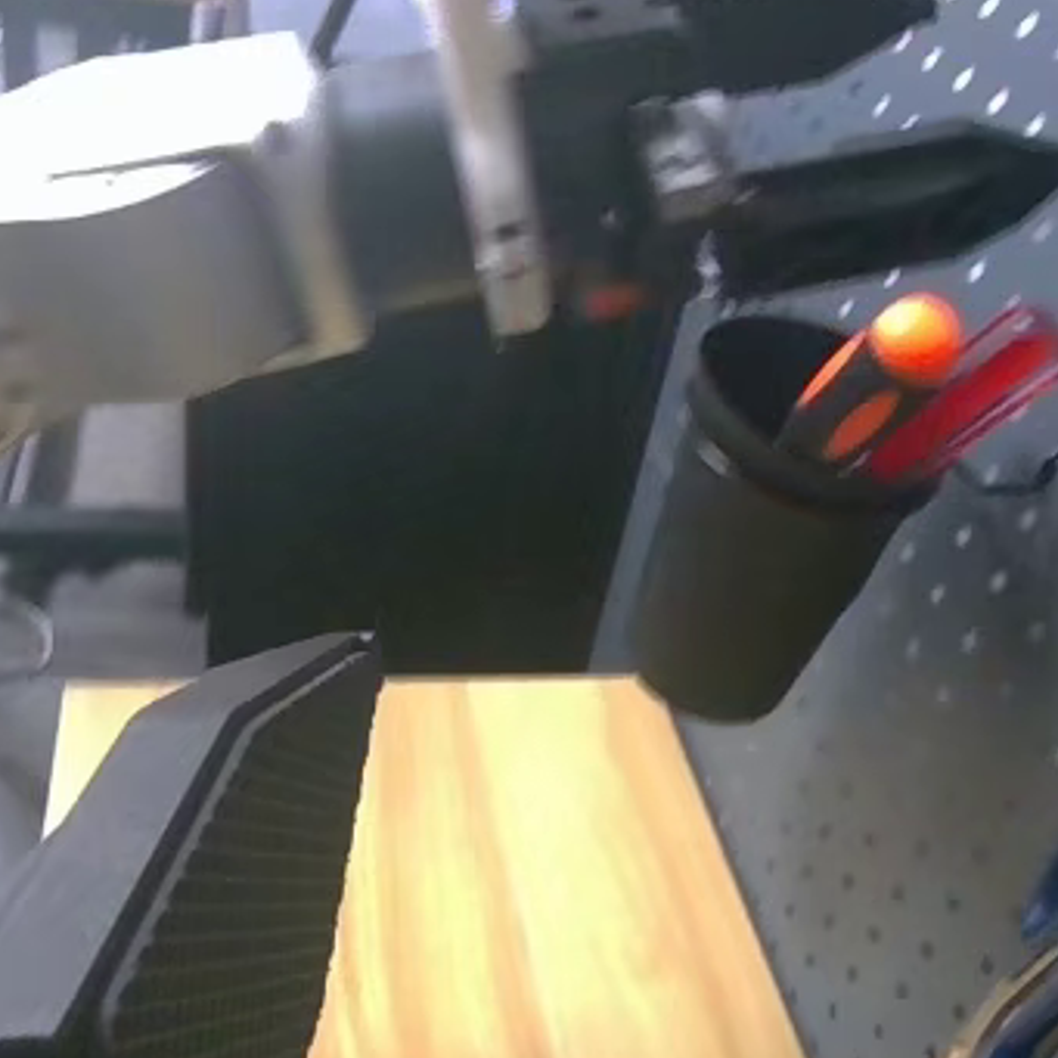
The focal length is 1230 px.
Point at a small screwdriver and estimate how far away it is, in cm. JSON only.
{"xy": [892, 367], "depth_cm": 29.7}
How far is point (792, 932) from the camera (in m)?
0.51
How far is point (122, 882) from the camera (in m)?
0.07
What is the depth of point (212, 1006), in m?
0.07
